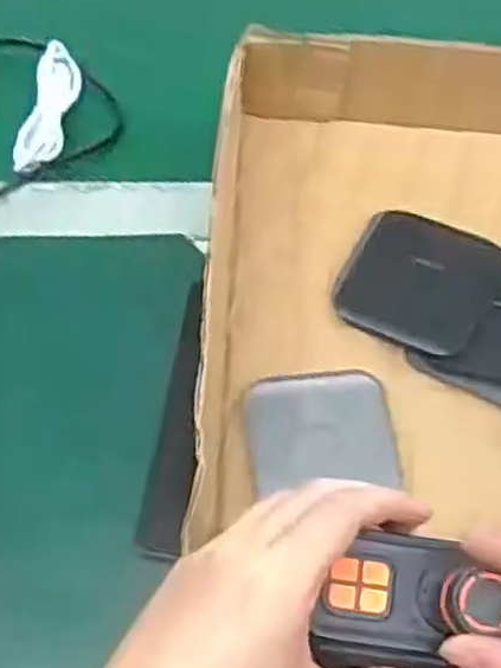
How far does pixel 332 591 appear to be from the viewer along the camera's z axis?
0.299m

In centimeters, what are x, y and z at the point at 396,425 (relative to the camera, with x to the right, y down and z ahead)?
(7.5, 4.7, 43.5)

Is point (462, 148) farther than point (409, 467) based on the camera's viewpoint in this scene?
Yes

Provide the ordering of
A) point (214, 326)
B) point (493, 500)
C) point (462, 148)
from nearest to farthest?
point (493, 500) < point (214, 326) < point (462, 148)

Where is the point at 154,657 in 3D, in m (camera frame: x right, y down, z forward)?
(-0.033, 0.110, 0.276)

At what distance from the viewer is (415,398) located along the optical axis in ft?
1.451

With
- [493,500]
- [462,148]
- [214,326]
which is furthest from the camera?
[462,148]

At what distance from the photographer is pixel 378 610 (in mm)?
297

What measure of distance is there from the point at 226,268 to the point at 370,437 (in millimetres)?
120

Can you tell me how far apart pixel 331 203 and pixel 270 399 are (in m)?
0.128

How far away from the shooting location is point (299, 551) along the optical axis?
284 millimetres

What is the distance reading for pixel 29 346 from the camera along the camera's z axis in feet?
1.519

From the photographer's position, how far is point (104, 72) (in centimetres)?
97.8

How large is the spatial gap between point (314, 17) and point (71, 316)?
61.3 cm

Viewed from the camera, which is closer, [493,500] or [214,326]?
[493,500]

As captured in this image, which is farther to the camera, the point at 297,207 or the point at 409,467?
the point at 297,207

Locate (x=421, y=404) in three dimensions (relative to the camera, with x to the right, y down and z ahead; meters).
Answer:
(0.088, 0.037, 0.441)

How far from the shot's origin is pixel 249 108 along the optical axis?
1.677 feet

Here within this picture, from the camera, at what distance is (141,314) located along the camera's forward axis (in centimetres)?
47.6

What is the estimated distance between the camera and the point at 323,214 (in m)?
0.496

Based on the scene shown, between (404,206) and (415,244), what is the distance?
0.037 m

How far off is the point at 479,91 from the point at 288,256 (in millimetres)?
144

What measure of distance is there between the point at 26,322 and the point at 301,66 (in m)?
0.203
